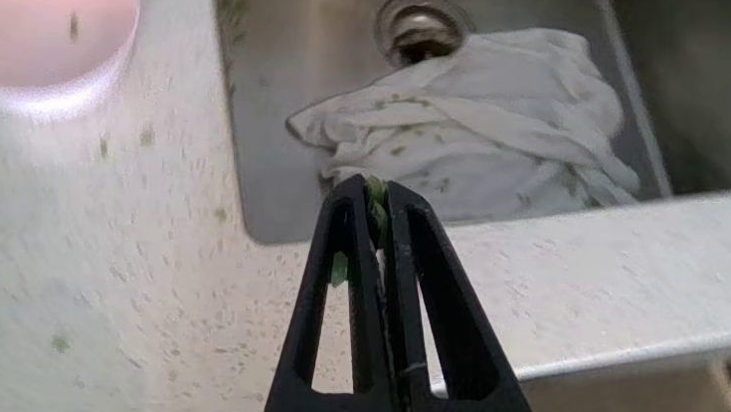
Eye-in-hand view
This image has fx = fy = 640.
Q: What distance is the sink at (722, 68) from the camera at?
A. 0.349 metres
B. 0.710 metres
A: B
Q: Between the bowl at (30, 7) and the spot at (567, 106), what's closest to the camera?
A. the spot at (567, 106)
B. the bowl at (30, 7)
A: B
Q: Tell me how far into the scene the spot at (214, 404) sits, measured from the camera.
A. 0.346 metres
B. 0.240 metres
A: A
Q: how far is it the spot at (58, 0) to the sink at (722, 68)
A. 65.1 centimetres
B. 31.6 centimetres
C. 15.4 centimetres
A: A
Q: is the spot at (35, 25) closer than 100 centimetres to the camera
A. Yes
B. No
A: A
